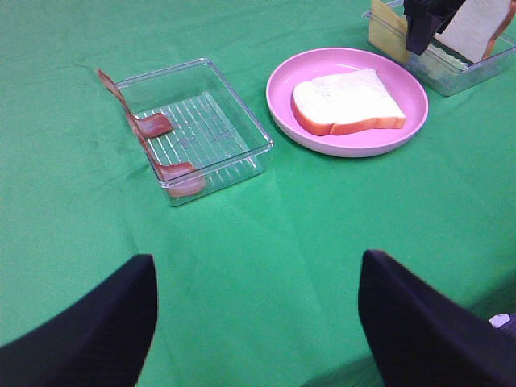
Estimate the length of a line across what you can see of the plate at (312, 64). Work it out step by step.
True size ≈ 20.6 cm
Opposite edges: (268, 102), (427, 102)
Size in the image = 427 − 268 = 159 px
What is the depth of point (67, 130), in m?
0.52
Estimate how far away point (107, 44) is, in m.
0.66
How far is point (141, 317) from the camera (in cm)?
10.5
